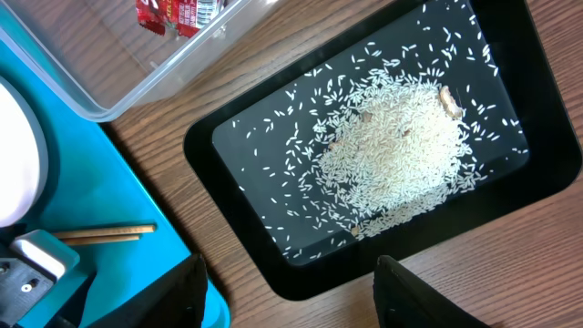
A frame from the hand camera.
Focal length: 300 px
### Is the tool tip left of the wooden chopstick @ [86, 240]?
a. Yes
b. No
b

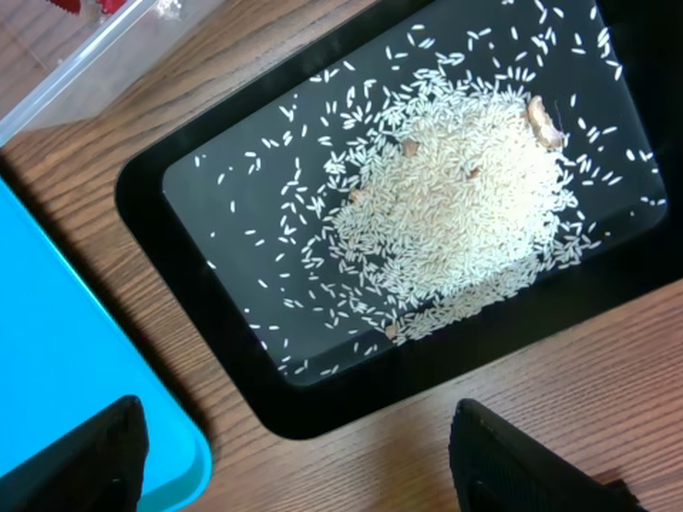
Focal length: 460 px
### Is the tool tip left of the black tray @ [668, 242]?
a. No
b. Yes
b

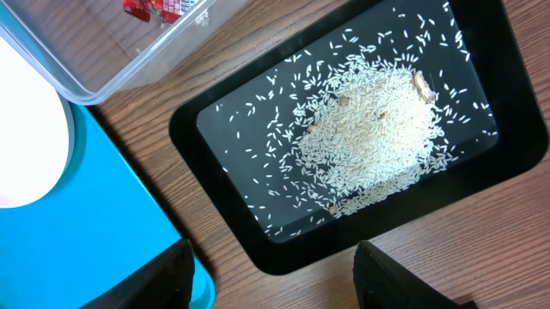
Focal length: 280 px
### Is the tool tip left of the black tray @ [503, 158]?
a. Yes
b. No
a

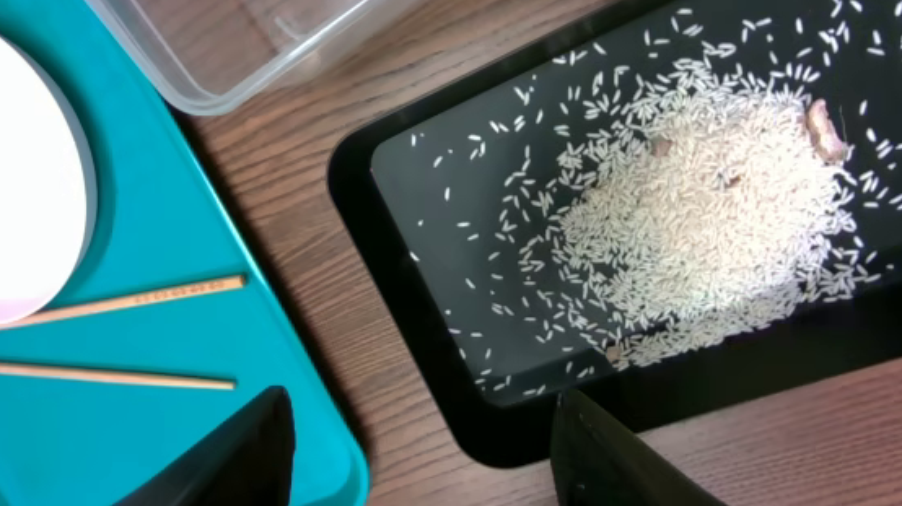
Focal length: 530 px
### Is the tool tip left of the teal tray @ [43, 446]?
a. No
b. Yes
a

